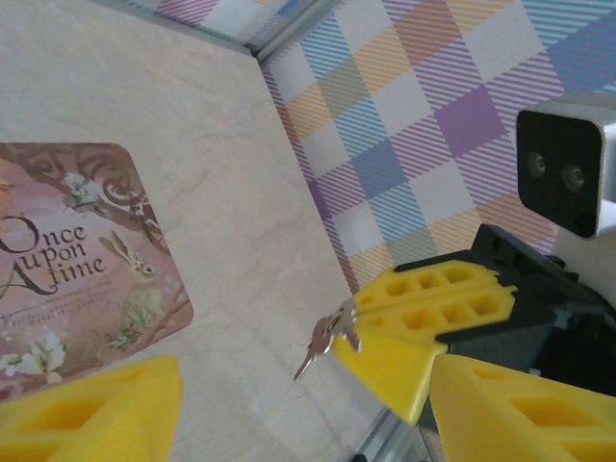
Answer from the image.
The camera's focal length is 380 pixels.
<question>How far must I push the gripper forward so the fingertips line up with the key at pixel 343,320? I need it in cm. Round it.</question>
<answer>I'd say 4 centimetres.</answer>
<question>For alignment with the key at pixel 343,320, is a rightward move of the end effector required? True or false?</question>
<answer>True.</answer>
